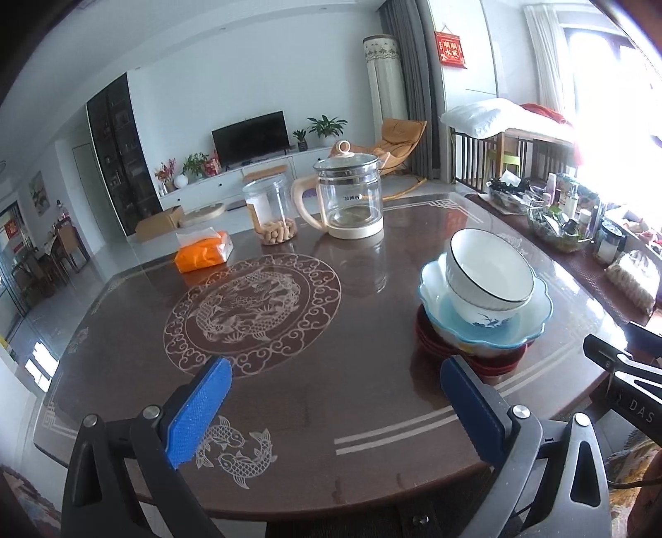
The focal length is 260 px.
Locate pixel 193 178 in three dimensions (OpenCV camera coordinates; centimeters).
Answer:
(-170.6, -128.7, 255.2)

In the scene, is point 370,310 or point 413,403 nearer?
point 413,403

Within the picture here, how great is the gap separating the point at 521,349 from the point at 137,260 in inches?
119.74

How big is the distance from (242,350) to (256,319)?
0.069 meters

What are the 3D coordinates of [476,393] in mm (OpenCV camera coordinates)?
(53, 40, 78)

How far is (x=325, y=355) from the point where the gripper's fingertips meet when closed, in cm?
22.0

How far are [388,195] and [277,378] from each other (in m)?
2.051

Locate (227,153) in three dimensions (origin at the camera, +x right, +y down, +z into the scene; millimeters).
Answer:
(-1247, -1528, 2502)

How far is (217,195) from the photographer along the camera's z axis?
8.721 feet

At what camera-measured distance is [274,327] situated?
39.6 cm

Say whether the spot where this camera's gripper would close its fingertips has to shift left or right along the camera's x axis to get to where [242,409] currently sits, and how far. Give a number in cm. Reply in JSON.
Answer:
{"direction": "left", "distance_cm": 11.9}

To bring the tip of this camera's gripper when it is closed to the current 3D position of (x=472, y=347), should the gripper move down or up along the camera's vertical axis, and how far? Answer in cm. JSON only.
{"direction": "down", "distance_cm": 2.9}

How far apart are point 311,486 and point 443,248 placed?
486mm

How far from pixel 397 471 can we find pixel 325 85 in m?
3.197

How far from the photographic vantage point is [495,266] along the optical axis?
10.79 inches

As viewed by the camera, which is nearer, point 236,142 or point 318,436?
point 318,436

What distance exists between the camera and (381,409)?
10.47 inches

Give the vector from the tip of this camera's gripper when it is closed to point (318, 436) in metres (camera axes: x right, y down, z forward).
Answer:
(-0.018, 0.135, 0.118)

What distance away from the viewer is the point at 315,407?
0.279 meters

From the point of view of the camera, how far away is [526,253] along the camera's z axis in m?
0.445

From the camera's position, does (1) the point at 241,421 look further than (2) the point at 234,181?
No

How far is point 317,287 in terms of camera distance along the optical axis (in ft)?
1.521

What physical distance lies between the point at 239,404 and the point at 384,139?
252.9 cm

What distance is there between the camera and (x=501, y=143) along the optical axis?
54.22 inches

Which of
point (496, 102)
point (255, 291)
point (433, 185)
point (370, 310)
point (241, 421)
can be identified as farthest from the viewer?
point (433, 185)

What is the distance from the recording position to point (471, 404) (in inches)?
3.08

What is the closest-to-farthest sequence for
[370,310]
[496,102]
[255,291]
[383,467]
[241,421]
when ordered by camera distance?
[383,467]
[241,421]
[370,310]
[255,291]
[496,102]
